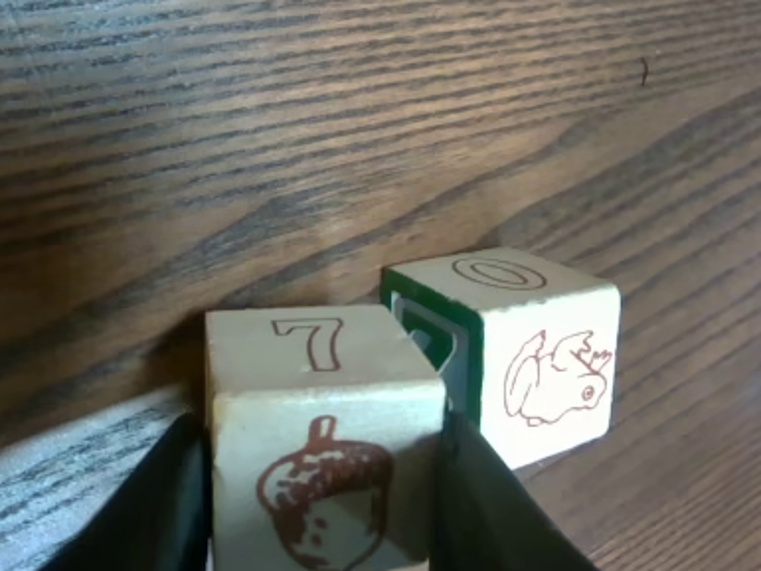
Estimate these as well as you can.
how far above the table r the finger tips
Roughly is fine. I'd estimate 24 mm.
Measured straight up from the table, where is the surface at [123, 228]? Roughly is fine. Its height is 0 mm.
